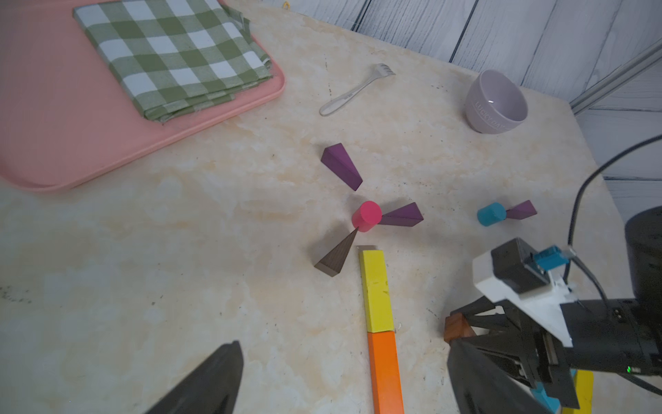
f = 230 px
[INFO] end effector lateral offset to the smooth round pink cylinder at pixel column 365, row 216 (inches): 1.3 to the right
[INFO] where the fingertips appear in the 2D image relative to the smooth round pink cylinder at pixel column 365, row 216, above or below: below
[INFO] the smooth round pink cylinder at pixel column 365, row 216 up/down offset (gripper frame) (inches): 1.5 down
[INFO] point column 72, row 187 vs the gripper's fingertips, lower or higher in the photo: higher
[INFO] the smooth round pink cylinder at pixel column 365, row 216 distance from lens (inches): 11.3
